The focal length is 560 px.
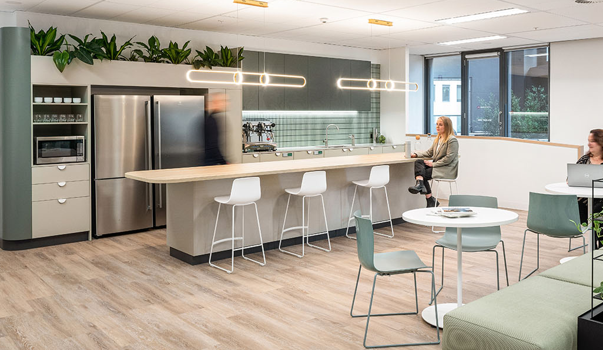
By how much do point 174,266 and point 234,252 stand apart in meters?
0.64

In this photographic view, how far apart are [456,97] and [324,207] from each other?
16.7 ft

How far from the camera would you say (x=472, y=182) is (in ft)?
29.4

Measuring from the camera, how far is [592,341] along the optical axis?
2558 millimetres

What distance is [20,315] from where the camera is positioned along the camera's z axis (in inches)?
166

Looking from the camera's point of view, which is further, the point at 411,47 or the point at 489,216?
the point at 411,47

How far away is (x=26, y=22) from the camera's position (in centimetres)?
661

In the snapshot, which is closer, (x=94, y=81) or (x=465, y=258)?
(x=465, y=258)

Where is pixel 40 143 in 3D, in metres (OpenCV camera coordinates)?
(-2.92, -0.36, 6.36)

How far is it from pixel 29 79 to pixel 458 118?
7313 mm

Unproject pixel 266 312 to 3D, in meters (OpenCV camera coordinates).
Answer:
(-0.26, 1.02, 4.21)

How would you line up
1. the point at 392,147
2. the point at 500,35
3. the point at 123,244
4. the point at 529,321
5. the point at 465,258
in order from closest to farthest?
1. the point at 529,321
2. the point at 465,258
3. the point at 123,244
4. the point at 500,35
5. the point at 392,147

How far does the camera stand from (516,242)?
251 inches

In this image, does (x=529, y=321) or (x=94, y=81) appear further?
(x=94, y=81)

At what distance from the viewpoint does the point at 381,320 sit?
157 inches

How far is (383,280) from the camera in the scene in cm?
491

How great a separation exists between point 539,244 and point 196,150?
14.5 feet

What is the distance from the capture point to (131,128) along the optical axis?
689 centimetres

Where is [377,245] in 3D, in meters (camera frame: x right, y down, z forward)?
(0.86, 0.79, 6.34)

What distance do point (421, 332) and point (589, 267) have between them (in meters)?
1.16

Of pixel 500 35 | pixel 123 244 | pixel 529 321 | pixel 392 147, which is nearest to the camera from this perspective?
pixel 529 321

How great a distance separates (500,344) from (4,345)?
304 centimetres

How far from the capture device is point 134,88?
7.21 m
